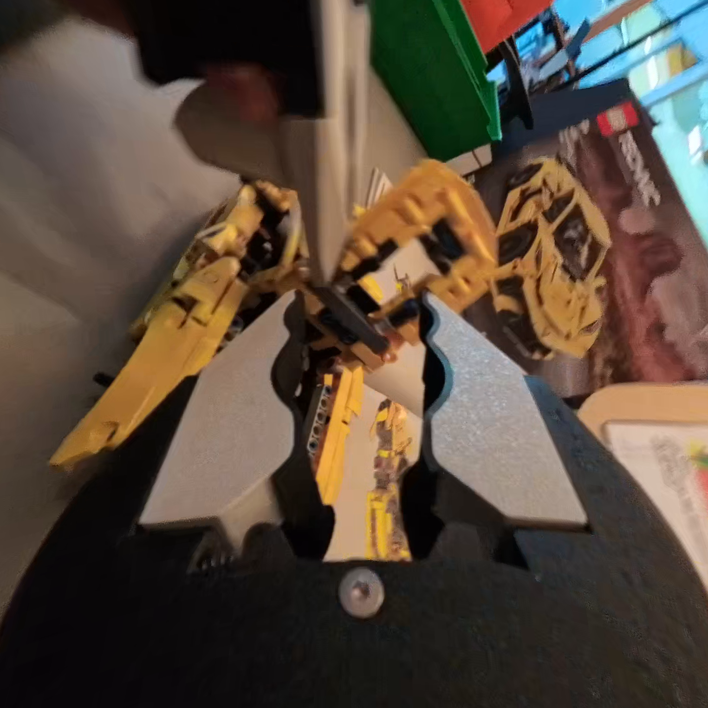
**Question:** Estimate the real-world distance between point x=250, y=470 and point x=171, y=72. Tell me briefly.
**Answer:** Going straight from point x=250, y=470 to point x=171, y=72 covers 11.8 cm.

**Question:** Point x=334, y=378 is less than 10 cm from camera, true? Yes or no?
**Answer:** no

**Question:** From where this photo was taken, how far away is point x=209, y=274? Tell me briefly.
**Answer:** Point x=209, y=274 appears at a camera distance of 16.6 cm.

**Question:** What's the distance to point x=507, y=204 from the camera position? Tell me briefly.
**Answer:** Point x=507, y=204 is at a depth of 52.0 cm.

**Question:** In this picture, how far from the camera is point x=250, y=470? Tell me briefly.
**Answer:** The camera sees point x=250, y=470 at a depth of 7.2 cm.

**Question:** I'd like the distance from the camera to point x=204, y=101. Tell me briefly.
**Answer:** The photo places point x=204, y=101 at a depth of 12.2 cm.

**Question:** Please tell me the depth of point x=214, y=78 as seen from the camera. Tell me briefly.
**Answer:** The z-distance from the camera to point x=214, y=78 is 10.9 cm.

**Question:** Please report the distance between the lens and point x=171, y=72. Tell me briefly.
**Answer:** Measured from the camera, point x=171, y=72 is 11.0 cm away.

